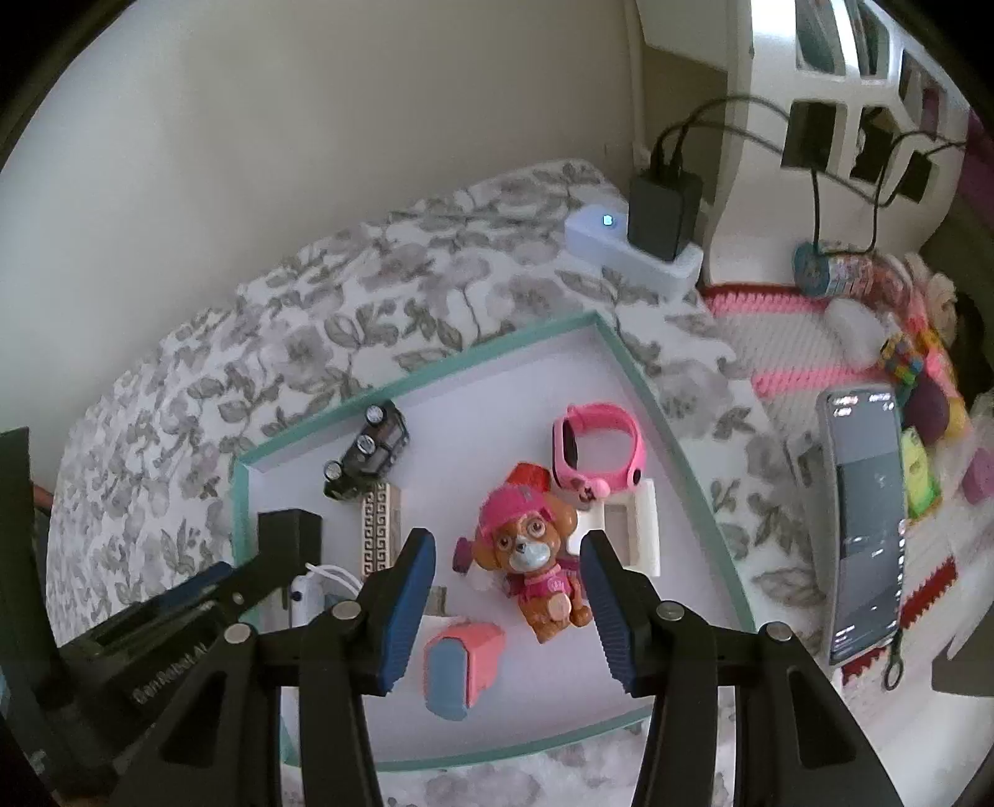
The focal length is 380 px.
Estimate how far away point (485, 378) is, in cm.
26.2
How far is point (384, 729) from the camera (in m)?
0.177
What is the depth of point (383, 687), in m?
0.065
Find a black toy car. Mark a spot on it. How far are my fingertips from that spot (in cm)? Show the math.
Where the fingertips would meet: pixel (507, 543), depth ≈ 12.9 cm
Black toy car: pixel (378, 446), depth ≈ 22.7 cm
Forward = object depth − fingertip depth = 22.7 − 12.9 = 9.8 cm
Right of the fingertips ≈ -7.8 cm
Down from the fingertips ≈ -3.1 cm
Total distance = √(forward² + right² + down²) = √(9.8² + (-7.8)² + (-3.1)²) = 12.9 cm
